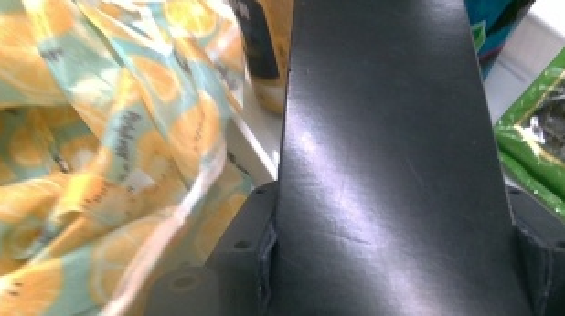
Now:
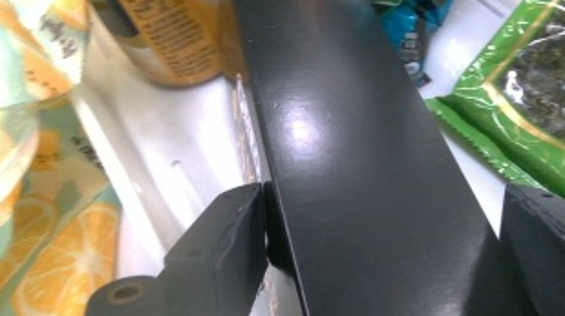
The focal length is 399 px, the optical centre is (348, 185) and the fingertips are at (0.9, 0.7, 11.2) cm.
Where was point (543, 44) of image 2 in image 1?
[556, 101]
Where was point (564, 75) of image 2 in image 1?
out of view
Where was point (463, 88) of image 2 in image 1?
[500, 128]
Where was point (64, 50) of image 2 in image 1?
[229, 85]
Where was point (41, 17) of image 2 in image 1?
[214, 63]
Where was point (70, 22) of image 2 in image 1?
[233, 68]
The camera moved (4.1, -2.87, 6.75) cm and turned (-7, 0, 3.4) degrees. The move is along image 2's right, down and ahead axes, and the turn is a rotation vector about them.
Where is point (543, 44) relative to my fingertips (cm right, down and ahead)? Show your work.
Same point in image 1: (556, 101)
Lens distortion: small
Corrected for the turn = (556, 101) rotated by (7, 0, -3.4) degrees = (557, 36)
Parallax in x = 557 − 543 = 14 px
Pixels from centre = 557 − 348 = 209 px
Depth = (focal length × move right − pixels from centre × move ahead) / parallax = (399 × 4.1 − 209 × 6.75) / 14 = (1635.9 − 1410.75) / 14 = 225.15 / 14 = 16.1 cm
Right of the camera = (x − centre x) × depth / focal length = (543 − 348) × 16.1 / 399 = 7.9 cm
Down from the camera = (y − centre y) × depth / focal length = (44 − 185) × 16.1 / 399 = -5.7 cm
From the fingertips = (right, down, depth) − fingertips = (7.9, -5.7, 16.1) − (0.9, 0.7, 11.2) = (7.0, -6.4, 4.9) cm
Would the fingertips close on that exact spot? no
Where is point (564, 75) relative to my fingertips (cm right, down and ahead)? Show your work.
Same point in image 1: out of view, so can't triangulate
Depth by eye ≈ 15.1 cm
Right of the camera = (x − centre x) × depth / focal length = (564 − 348) × 15.1 / 399 = 8.2 cm
Down from the camera = (y − centre y) × depth / focal length = (75 − 185) × 15.1 / 399 = -4.2 cm
From the fingertips = (right, down, depth) − fingertips = (8.2, -4.2, 15.1) − (0.9, 0.7, 11.2) = (7.3, -4.9, 3.9) cm
Would the fingertips close on that exact spot? no
